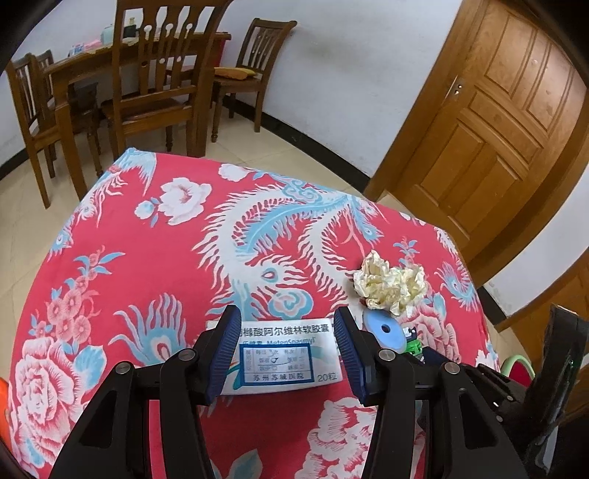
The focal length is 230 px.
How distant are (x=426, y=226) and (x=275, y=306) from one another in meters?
0.301

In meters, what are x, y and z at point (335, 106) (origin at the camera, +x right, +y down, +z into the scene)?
(0.288, -0.904, 1.180)

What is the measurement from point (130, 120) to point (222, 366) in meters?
0.919

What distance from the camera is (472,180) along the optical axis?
3.320 ft

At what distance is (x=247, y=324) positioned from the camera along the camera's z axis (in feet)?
0.473

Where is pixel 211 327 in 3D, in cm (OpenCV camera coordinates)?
(-5.6, 5.4, 15.1)

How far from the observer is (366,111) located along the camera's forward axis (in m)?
1.079

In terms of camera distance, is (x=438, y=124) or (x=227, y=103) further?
(x=227, y=103)

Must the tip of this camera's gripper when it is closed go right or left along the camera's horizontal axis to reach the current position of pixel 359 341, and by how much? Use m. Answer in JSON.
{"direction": "right", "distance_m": 0.029}

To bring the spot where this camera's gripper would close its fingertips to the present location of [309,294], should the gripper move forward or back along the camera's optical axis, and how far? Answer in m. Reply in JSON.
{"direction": "forward", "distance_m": 0.064}

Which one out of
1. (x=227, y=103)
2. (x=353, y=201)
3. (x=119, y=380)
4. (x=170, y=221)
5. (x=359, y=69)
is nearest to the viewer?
(x=119, y=380)

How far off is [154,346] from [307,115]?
1580 mm

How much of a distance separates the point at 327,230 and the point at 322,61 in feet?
4.641

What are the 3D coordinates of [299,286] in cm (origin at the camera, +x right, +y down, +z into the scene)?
(0.9, 3.0, 19.7)

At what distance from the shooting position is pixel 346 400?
0.472 ft

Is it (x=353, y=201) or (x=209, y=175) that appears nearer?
(x=209, y=175)

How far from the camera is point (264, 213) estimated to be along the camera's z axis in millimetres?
238

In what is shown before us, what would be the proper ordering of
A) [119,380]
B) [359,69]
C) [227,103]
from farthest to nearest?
[227,103], [359,69], [119,380]

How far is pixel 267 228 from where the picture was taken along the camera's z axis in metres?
0.227

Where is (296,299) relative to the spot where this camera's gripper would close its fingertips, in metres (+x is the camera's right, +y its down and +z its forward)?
(0.006, 0.005, 0.057)

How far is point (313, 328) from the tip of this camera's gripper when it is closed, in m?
0.035

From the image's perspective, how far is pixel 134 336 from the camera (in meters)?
0.129

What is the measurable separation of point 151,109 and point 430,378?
101.8cm

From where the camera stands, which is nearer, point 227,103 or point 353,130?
point 353,130

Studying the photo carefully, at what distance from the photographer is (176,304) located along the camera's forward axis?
0.155 meters

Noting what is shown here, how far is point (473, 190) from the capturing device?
1.033 meters

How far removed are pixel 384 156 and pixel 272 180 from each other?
1.155m
